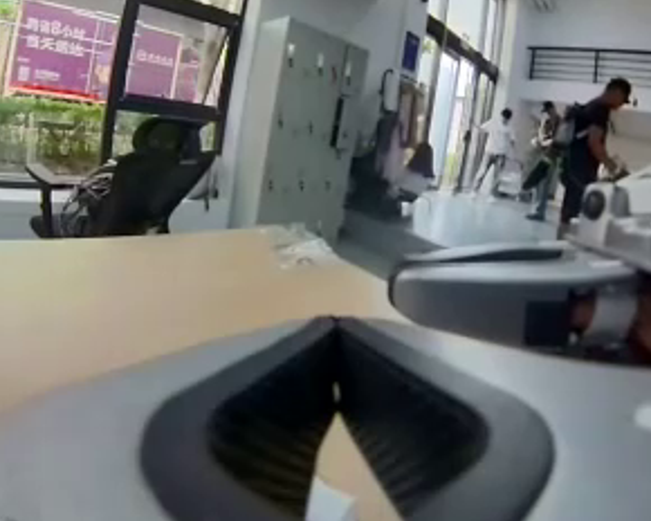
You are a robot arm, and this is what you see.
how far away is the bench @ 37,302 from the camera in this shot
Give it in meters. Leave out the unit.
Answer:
0.467
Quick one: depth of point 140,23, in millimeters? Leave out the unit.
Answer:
1832
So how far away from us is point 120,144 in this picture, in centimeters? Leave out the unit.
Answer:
219.7
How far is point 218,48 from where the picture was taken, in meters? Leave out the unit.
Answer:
2.310
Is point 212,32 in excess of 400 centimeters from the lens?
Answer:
No.
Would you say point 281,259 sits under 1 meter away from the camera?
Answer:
Yes.
